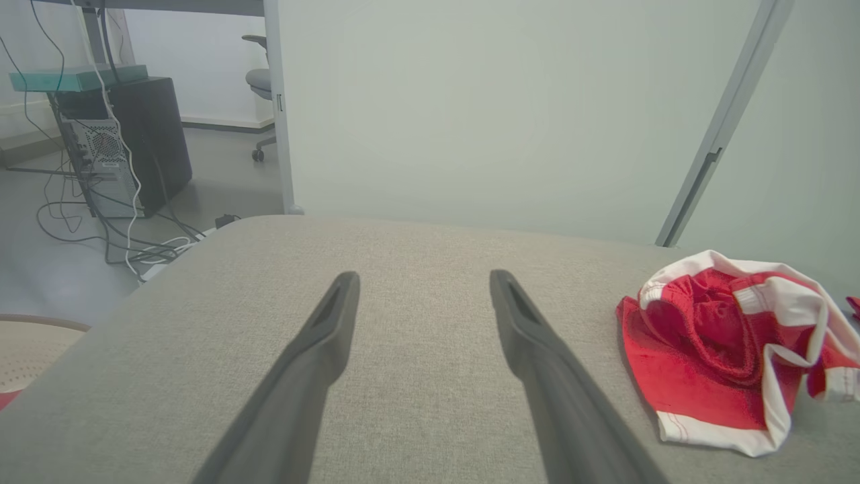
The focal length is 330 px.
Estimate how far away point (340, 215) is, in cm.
87.4
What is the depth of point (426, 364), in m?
0.275
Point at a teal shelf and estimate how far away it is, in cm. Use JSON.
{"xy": [78, 77], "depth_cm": 87.7}
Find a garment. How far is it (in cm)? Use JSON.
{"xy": [705, 362], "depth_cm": 28.2}
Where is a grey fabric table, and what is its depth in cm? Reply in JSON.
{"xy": [403, 255], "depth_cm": 42.7}
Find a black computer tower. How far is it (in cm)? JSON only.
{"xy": [145, 140], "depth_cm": 121.0}
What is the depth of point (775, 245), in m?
0.878
